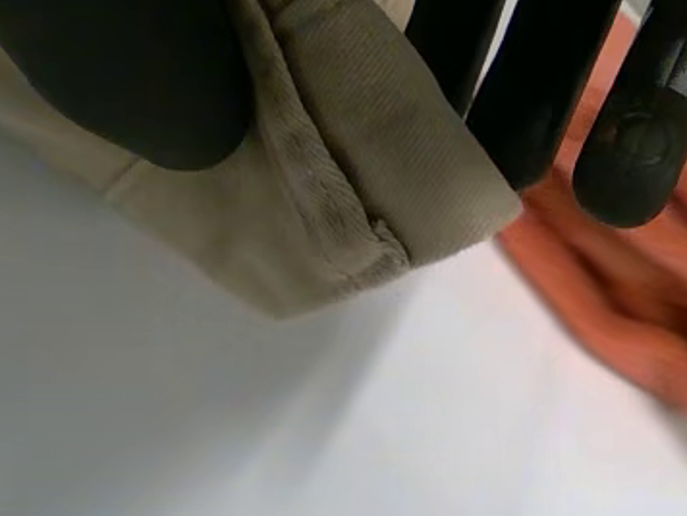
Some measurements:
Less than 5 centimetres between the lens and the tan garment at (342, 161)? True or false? false
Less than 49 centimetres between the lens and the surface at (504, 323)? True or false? true
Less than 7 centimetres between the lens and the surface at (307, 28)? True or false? false
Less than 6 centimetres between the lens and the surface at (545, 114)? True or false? false
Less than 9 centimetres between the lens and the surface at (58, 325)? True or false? false
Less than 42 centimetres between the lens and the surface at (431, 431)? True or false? true
